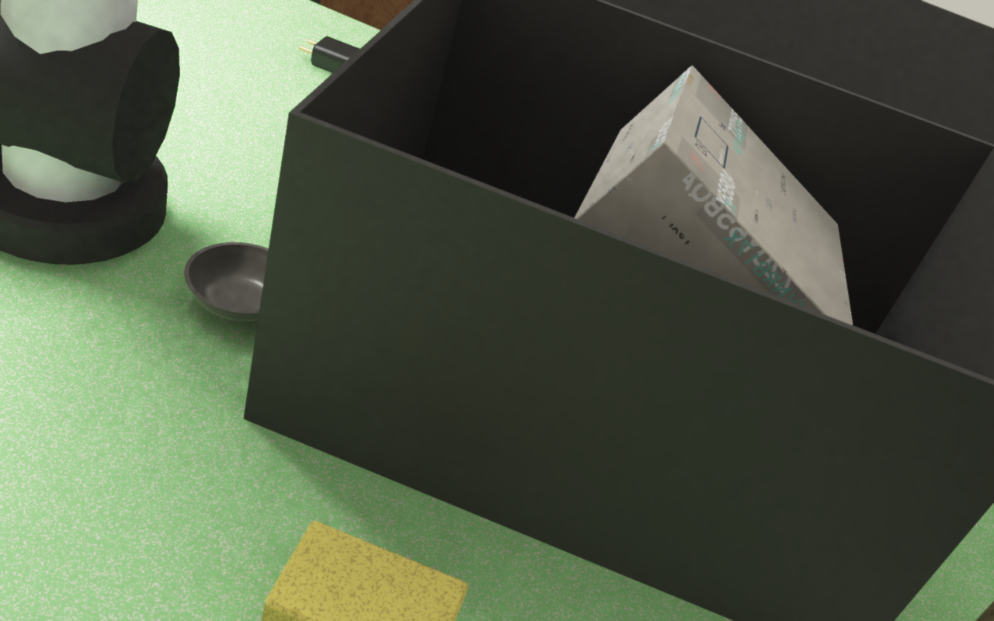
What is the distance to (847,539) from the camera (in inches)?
22.13

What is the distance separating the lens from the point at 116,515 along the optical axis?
56.8cm

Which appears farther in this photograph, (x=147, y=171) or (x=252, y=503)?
(x=147, y=171)

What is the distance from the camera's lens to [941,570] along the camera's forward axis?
701 mm

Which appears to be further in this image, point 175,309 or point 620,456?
point 175,309

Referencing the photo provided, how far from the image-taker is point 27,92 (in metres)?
0.65

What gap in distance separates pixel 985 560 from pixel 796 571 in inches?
8.58

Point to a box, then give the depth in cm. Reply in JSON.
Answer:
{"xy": [717, 199], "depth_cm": 55.9}

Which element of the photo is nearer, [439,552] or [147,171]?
[439,552]

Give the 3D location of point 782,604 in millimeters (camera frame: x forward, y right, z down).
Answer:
(603, 167, 172)

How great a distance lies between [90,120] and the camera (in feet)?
2.13

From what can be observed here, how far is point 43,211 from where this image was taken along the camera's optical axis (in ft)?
2.28

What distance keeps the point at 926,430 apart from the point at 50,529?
1.497 ft

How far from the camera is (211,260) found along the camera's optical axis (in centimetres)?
73.1

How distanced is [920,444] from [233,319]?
17.05 inches

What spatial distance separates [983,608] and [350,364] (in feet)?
1.47

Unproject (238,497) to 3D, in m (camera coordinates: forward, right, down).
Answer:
(0.599, -0.150, 0.108)

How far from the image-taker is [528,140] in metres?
0.82
